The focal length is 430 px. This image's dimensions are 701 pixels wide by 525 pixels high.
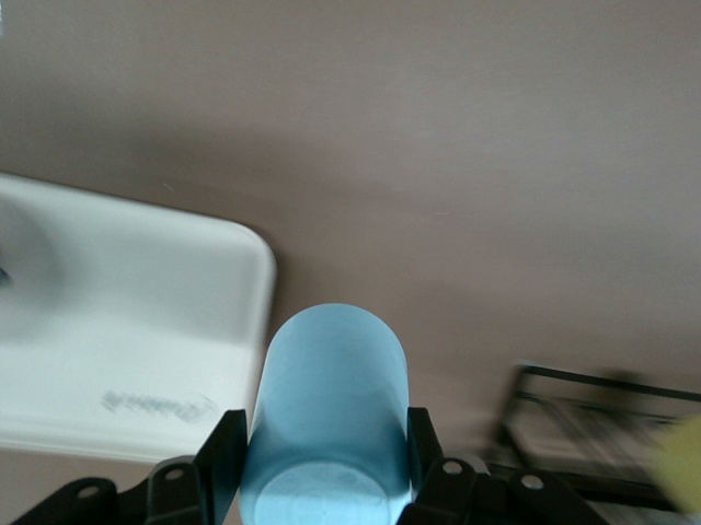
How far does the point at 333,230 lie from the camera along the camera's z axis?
32.4 cm

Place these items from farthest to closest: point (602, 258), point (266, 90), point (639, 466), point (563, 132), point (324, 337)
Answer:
1. point (639, 466)
2. point (602, 258)
3. point (563, 132)
4. point (266, 90)
5. point (324, 337)

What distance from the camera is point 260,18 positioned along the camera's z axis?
0.274 m

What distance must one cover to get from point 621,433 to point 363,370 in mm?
380

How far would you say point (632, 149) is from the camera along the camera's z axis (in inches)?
12.69

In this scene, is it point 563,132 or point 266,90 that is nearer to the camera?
point 266,90

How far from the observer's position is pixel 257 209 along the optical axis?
315mm

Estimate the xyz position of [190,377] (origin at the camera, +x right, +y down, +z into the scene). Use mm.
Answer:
(-137, 93, 353)

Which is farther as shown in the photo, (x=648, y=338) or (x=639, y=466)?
(x=639, y=466)

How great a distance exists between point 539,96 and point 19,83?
0.354 metres

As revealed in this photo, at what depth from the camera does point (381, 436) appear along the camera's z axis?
0.138 meters

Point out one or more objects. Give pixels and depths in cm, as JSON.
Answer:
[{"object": "blue cup", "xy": [330, 406], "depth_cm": 14.3}]

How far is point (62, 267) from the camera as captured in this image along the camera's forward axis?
12.40 inches

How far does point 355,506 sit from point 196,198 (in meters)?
0.246

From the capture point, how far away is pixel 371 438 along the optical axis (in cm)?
13.6

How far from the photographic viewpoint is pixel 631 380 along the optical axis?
39.4 cm

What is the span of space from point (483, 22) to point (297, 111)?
0.140 meters

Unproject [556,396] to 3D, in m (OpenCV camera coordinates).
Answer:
(0.189, 0.120, 0.392)
